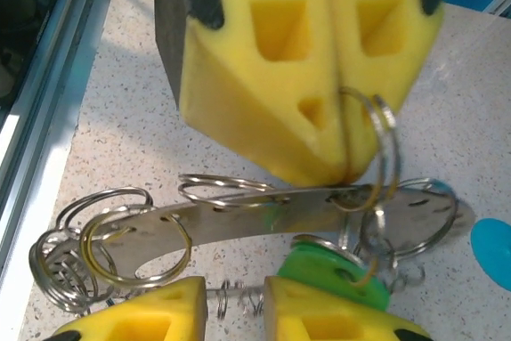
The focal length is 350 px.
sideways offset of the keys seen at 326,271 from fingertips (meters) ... 0.022 right
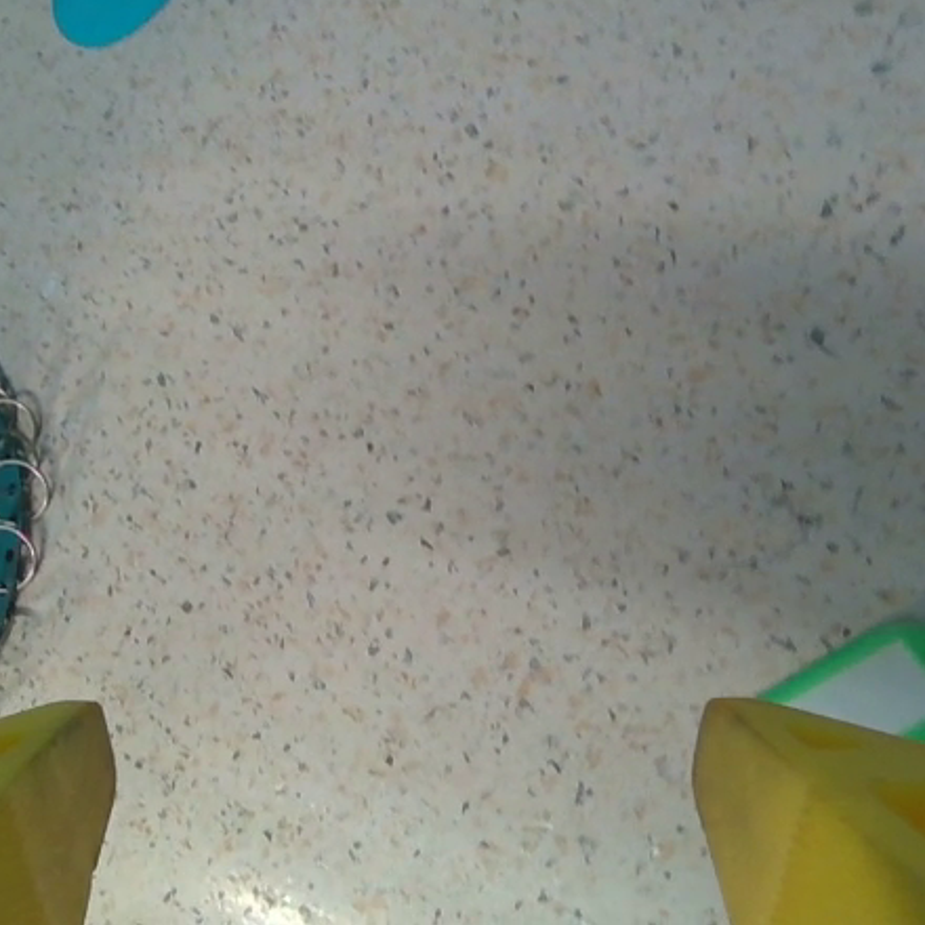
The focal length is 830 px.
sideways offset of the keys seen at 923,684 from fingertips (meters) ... 0.103 right
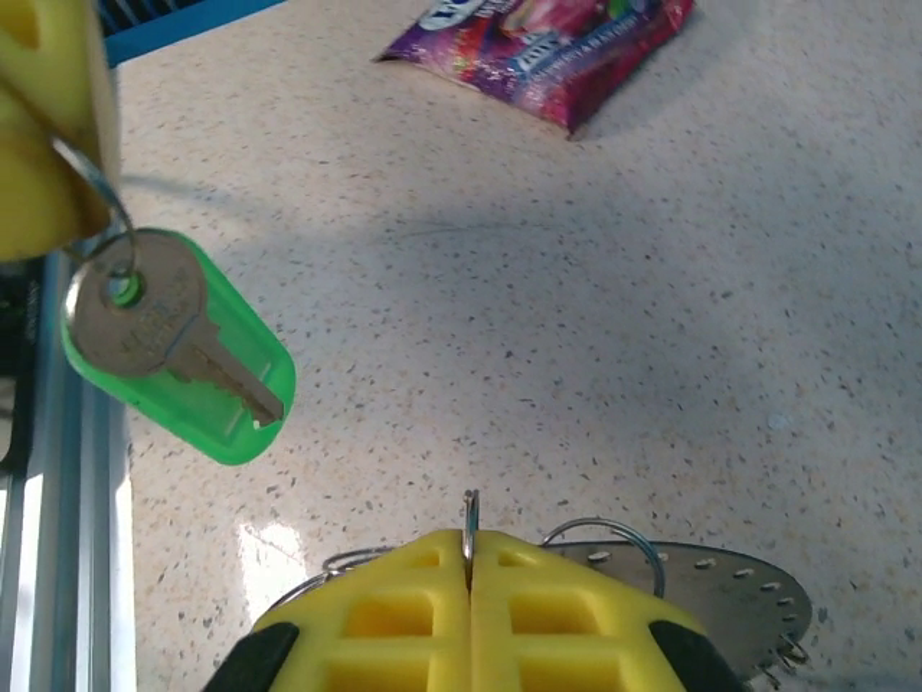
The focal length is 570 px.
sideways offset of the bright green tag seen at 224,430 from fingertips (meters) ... 0.036 left
